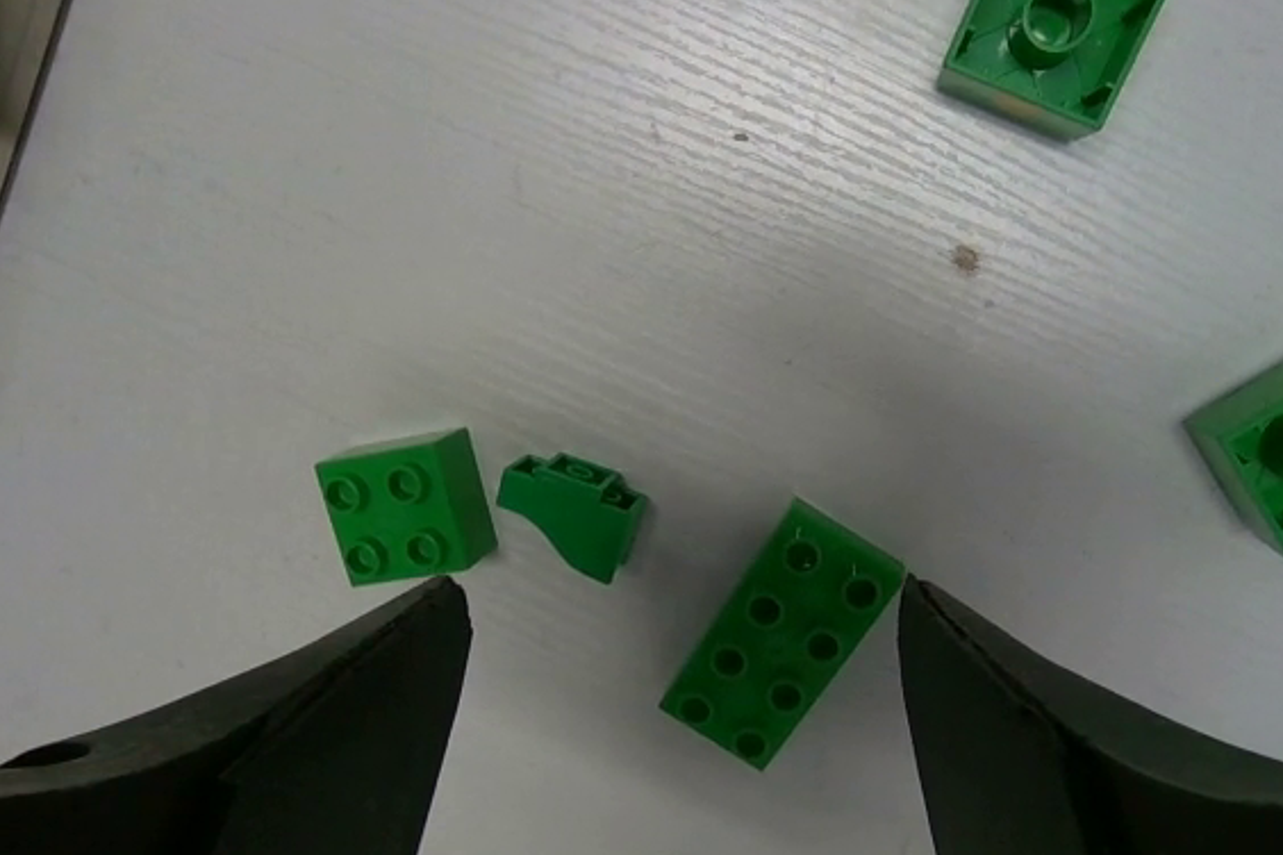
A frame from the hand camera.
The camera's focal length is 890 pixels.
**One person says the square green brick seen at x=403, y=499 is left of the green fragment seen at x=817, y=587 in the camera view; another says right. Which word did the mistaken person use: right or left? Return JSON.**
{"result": "right"}

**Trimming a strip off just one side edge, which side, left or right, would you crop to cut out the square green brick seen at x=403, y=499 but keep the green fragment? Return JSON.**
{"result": "left"}

